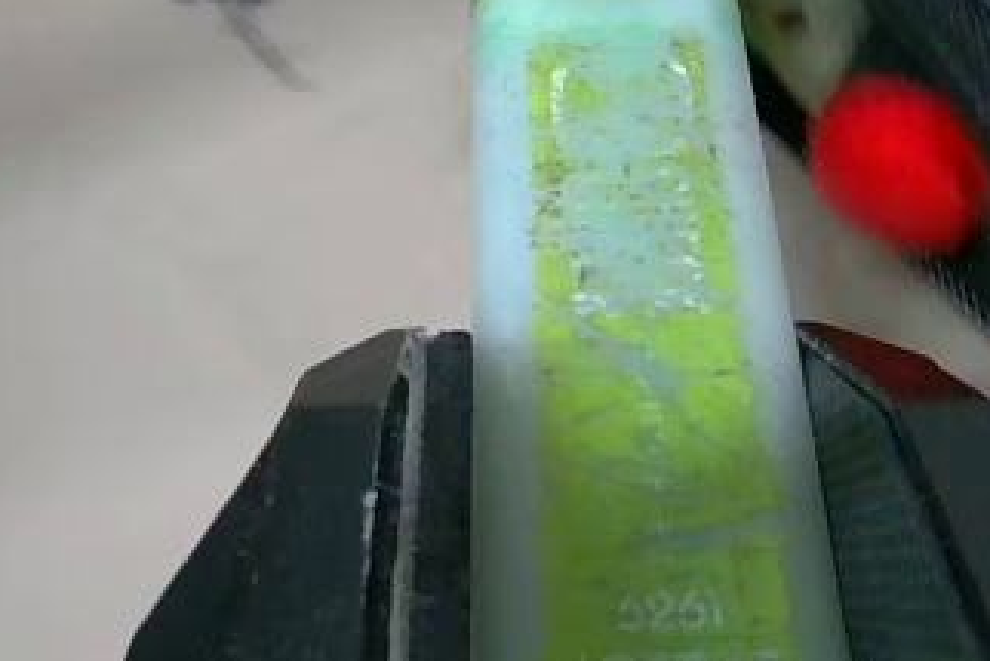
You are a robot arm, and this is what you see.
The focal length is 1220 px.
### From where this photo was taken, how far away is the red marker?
Around 11.8 centimeters.

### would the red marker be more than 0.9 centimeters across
Yes.

